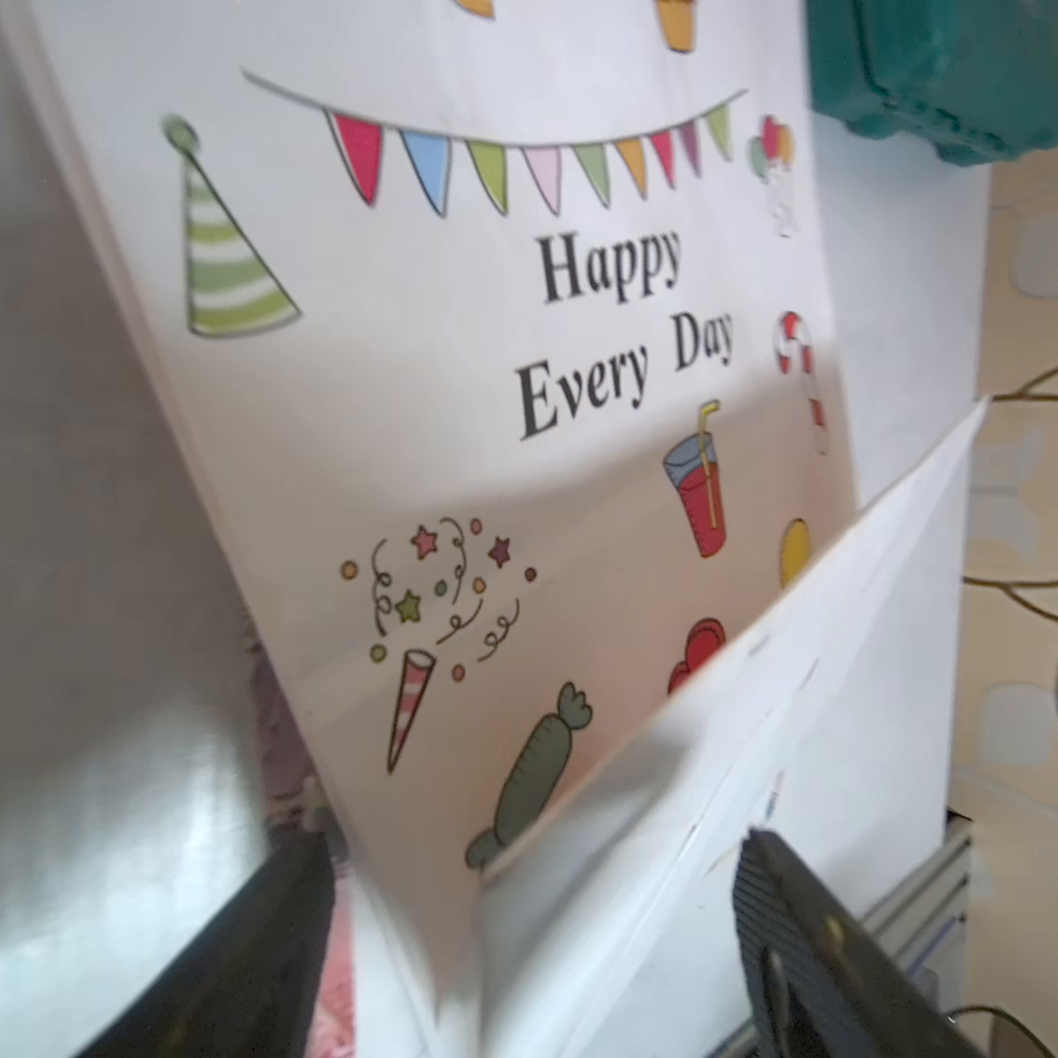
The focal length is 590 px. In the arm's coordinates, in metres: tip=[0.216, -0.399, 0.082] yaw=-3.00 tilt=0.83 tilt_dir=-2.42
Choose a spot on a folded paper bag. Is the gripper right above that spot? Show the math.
Folded paper bag: at (517, 367)
Spot straight below the gripper: (358, 741)
Gap right in the image ≈ 0.031 m
Gap up in the image ≈ 0.083 m
Image right, in the arm's axes = (cos(yaw), sin(yaw)) = (cos(-3.00), sin(-3.00)) = (-0.990, -0.141)
Image up, in the arm's axes = (-sin(yaw), cos(yaw)) = (0.141, -0.990)
Move = gap right × image right + gap up × image up = 0.031 × (-0.990, -0.141) + 0.083 × (0.141, -0.990) = (-0.019, -0.087) m
Target = tip + move = (0.216, -0.399) + (-0.019, -0.087) = (0.197, -0.486) m
Distance to move = √((-0.019)² + (-0.087)²) = 0.089 m
Lined up (within 0.02 m)? 0.089 ≥ 0.02, so no
